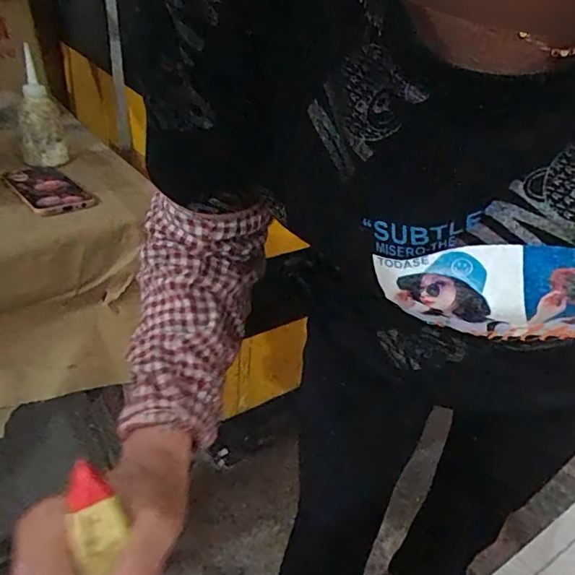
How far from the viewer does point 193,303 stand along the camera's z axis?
1.252ft

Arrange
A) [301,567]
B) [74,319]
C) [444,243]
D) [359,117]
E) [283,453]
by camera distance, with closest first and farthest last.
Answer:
1. [359,117]
2. [444,243]
3. [74,319]
4. [301,567]
5. [283,453]

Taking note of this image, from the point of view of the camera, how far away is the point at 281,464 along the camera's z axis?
4.109ft

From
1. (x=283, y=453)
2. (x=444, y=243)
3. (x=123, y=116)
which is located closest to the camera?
(x=444, y=243)

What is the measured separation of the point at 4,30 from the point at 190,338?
36.89 inches

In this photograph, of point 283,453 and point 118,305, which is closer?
point 118,305

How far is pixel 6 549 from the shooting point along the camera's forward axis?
99.4cm

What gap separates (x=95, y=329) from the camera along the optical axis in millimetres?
645

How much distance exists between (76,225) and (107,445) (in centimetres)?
77.6

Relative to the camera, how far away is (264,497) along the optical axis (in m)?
1.185

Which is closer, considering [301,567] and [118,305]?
[118,305]

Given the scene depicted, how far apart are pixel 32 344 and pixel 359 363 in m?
0.734

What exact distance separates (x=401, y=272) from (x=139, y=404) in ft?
0.613

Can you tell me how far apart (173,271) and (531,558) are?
37.4 centimetres

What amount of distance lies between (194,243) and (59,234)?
282 millimetres

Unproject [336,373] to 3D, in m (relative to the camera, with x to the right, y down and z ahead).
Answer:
(0.113, 0.196, 1.157)

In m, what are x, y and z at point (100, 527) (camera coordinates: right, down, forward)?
(-0.088, 0.113, 0.238)

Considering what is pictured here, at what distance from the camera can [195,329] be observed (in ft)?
1.222

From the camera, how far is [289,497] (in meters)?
1.197

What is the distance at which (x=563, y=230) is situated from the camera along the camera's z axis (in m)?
0.218

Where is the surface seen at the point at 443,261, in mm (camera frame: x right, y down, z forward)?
(77, -13, 250)

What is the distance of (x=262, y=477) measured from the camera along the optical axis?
121.9 cm

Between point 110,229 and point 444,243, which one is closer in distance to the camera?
point 444,243
